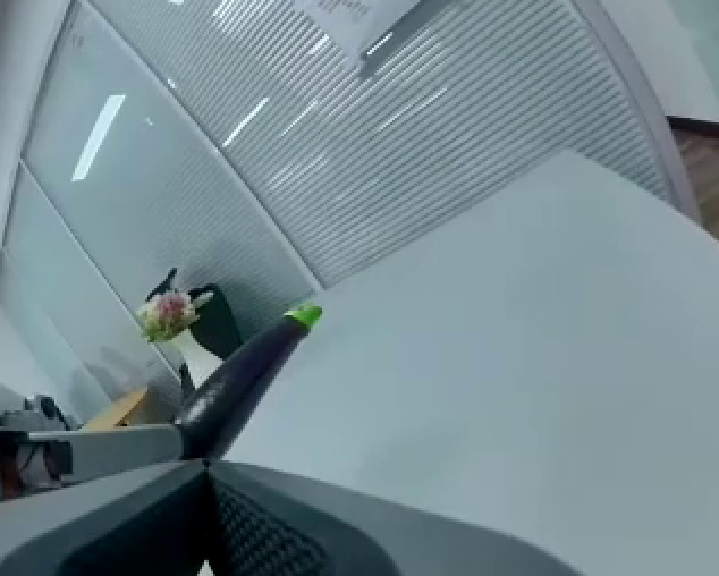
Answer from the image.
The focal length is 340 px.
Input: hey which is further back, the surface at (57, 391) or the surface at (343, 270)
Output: surface at (57, 391)
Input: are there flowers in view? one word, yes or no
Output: Yes
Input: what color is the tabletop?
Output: The tabletop is white.
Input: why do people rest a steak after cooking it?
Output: Resting lets the juices settle back into the meat so fewer run out when it's cut.
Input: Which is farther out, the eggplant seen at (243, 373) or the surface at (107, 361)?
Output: surface at (107, 361)
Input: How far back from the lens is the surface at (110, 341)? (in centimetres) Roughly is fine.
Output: 182
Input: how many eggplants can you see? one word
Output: One
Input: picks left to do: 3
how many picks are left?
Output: 3 picks left
